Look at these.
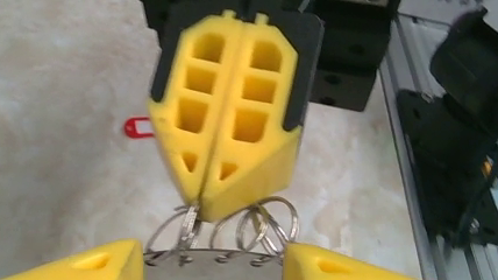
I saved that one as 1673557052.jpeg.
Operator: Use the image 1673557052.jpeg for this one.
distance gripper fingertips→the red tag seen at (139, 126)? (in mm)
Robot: 347 millimetres
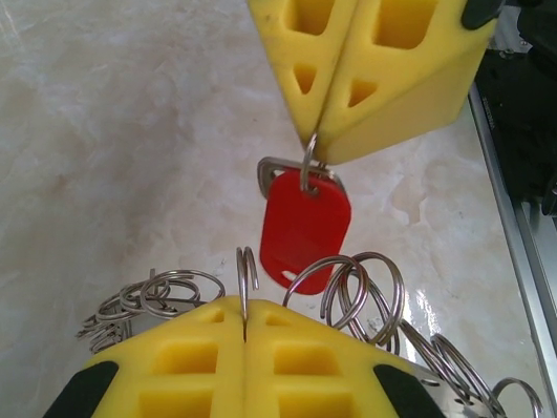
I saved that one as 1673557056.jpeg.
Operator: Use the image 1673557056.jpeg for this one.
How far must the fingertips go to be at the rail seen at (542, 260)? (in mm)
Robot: 312 millimetres
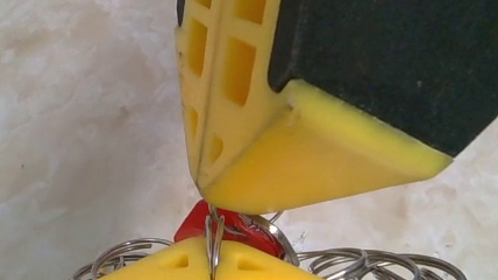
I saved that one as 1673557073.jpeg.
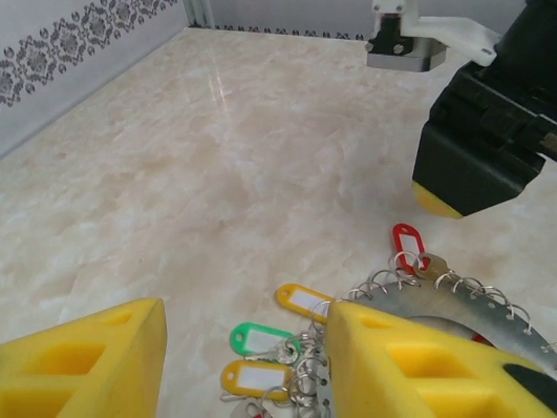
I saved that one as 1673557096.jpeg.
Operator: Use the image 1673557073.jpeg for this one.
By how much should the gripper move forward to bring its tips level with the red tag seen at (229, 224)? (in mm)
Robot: 7 millimetres
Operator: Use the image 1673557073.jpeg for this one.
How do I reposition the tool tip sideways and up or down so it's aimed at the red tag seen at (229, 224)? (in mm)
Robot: Right 3 millimetres, up 4 millimetres
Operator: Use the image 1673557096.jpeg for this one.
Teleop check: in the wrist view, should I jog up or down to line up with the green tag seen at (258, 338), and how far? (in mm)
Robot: Down 161 millimetres
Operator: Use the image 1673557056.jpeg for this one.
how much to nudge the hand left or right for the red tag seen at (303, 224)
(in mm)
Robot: Right 15 millimetres
